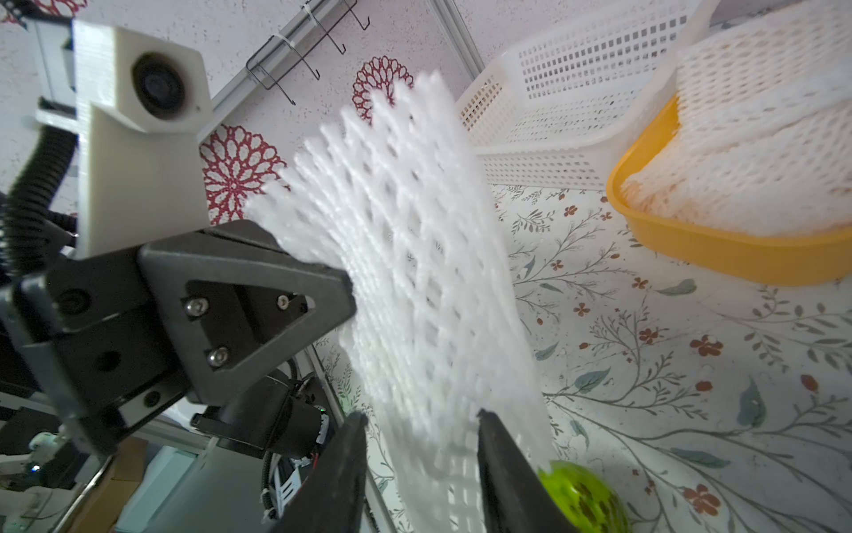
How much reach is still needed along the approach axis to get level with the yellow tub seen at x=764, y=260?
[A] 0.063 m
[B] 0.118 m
B
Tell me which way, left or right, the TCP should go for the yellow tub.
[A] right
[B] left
A
